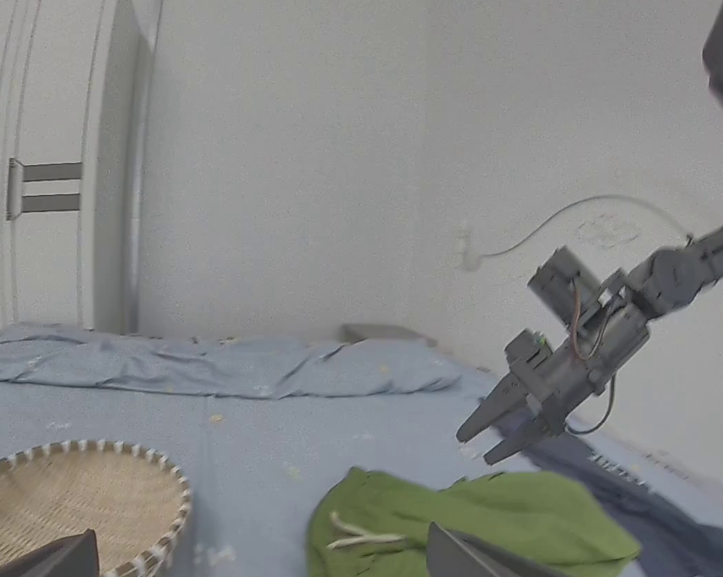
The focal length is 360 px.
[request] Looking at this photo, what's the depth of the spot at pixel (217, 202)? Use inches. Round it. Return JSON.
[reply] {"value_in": 69}
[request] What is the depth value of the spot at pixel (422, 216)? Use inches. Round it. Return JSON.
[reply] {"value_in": 83}
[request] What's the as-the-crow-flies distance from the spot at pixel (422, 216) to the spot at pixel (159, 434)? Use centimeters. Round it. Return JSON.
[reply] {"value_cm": 185}
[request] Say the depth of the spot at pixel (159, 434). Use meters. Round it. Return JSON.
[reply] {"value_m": 0.55}
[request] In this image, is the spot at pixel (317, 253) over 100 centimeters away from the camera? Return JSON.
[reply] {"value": true}
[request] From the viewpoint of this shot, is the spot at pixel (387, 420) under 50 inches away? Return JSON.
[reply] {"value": true}
